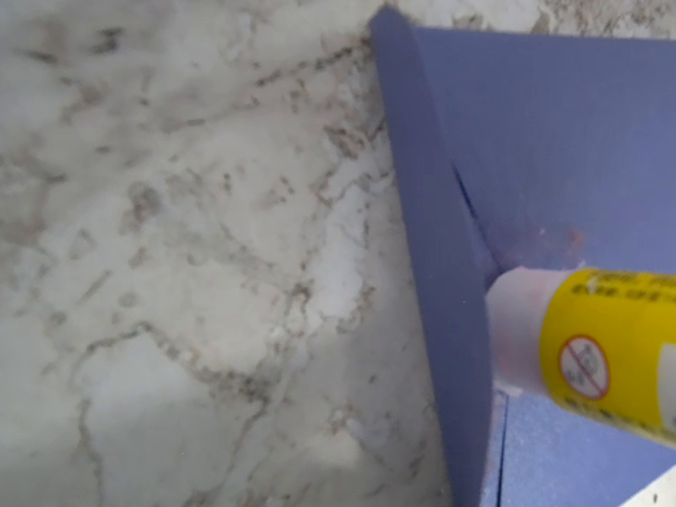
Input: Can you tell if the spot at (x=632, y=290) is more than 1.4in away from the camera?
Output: Yes.
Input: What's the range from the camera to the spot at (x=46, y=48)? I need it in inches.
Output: 3in.
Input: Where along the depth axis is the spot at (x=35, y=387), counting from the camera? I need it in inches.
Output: 3in.
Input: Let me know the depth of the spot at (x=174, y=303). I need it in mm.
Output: 79mm.
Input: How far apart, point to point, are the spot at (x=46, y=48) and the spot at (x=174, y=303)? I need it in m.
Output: 0.03m.
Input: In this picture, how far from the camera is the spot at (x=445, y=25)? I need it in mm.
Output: 95mm.
